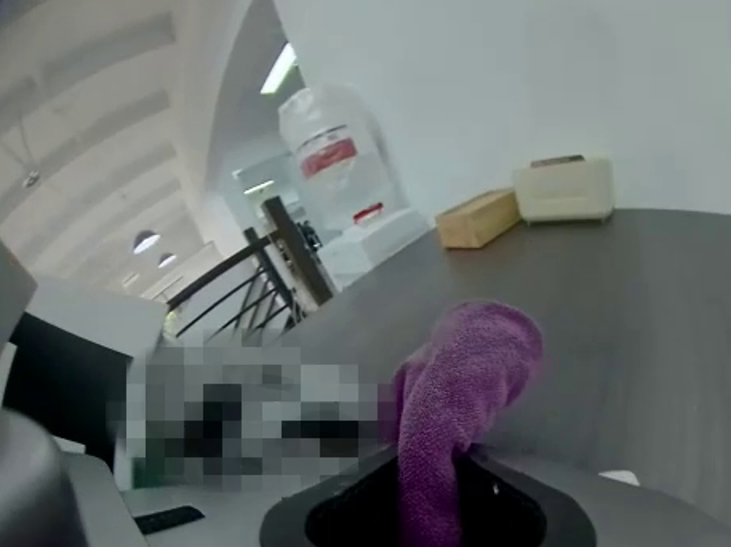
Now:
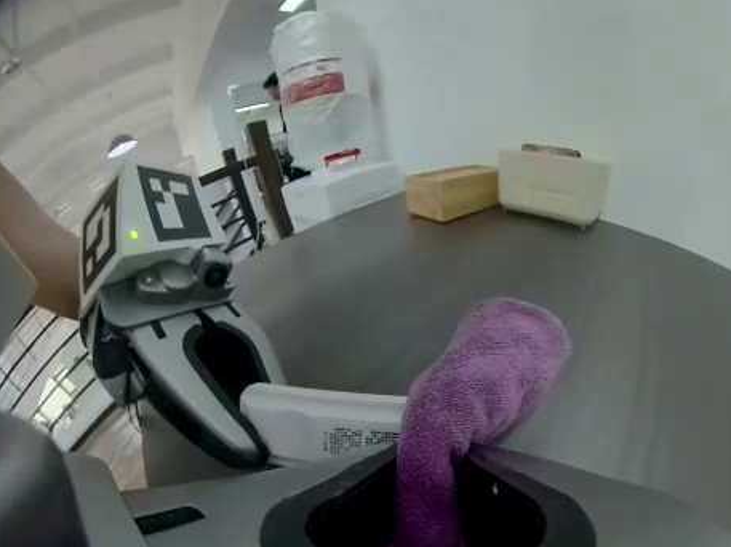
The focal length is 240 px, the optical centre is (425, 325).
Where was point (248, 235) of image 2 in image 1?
[283, 304]
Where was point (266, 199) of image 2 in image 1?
[293, 267]
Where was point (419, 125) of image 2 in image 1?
[429, 169]
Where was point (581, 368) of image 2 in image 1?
[646, 332]
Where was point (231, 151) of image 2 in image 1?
[251, 230]
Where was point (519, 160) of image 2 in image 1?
[530, 177]
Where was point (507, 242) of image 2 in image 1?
[543, 250]
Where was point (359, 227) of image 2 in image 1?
[403, 270]
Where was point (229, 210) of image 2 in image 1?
[260, 285]
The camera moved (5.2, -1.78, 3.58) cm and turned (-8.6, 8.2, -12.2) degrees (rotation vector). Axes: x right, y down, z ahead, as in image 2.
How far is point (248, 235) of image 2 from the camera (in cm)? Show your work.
Match in image 1: (283, 304)
Lens distortion: too large to triangulate
Estimated depth ~ 225.6 cm
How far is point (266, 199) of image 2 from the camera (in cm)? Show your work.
Match in image 1: (293, 267)
Lens distortion: too large to triangulate
Estimated depth ~ 171.4 cm
